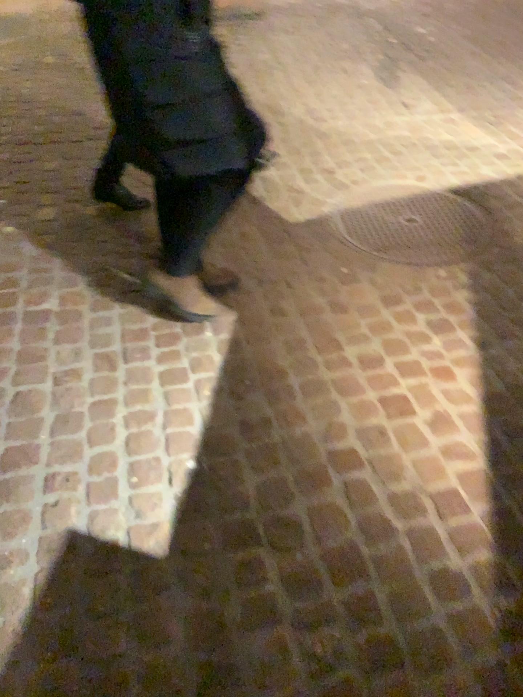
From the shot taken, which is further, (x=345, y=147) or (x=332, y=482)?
(x=345, y=147)

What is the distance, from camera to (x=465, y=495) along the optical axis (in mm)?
1561

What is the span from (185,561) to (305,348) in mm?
846

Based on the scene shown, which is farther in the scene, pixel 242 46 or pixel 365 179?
pixel 242 46

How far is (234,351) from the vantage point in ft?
6.50

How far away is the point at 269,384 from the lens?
187 centimetres

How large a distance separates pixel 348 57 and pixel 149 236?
2.72 m

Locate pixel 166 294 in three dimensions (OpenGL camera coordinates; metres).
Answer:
(-0.35, 0.17, -2.15)

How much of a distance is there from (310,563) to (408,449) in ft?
1.53

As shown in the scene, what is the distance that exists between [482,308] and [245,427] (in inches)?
42.1

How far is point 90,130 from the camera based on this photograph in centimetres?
329

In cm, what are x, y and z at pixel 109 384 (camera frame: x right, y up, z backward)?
(-48, -14, -185)

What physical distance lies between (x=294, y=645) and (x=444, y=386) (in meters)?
0.95

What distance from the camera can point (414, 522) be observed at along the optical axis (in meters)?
1.50

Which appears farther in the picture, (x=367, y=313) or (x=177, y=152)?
(x=367, y=313)

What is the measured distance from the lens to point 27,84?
147 inches

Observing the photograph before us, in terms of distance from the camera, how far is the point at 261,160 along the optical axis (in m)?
1.65

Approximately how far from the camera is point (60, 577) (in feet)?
4.52

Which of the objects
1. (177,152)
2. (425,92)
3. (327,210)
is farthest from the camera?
(425,92)

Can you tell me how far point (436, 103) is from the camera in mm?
3795

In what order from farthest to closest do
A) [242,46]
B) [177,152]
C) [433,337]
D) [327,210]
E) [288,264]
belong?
[242,46]
[327,210]
[288,264]
[433,337]
[177,152]

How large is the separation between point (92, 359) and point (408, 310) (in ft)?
3.78

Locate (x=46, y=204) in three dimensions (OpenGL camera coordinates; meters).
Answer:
(-1.00, 0.64, -2.71)
